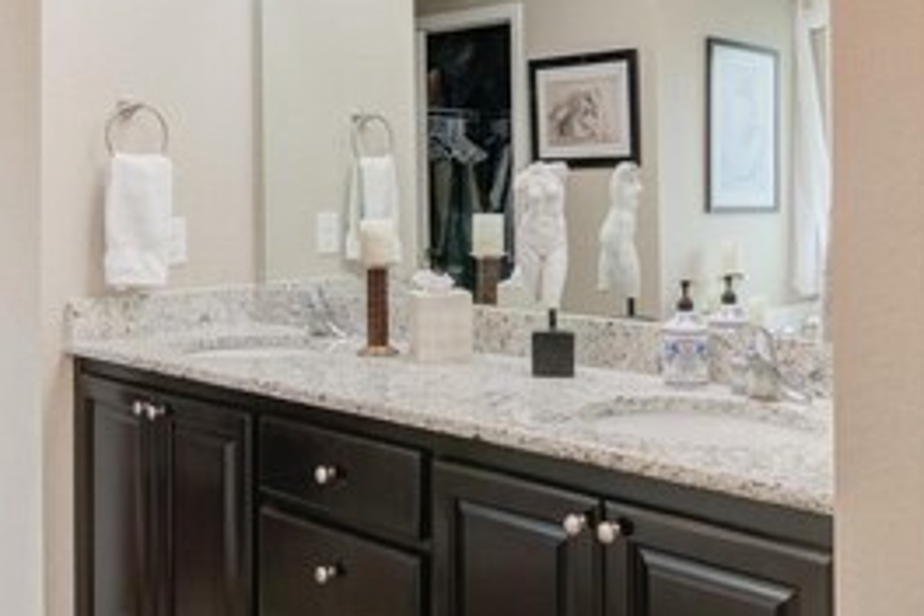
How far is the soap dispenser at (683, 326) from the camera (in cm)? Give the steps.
Endpoints: (684, 279), (684, 386)
Real span: about 20.5 cm
Apparent span = 386 - 279 = 107 px
Focal length: about 1120 px
Depth = focal length * real span / apparent span = 1120 * 20.5 / 107 = 214.6 cm
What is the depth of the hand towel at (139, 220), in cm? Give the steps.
Endpoints: (139, 152), (136, 290)
Real span: about 35.0 cm
Apparent span = sqrt((139 - 136)^2 + (290 - 152)^2) = 138 px
Depth = focal length * real span / apparent span = 1120 * 35.0 / 138 = 284.1 cm
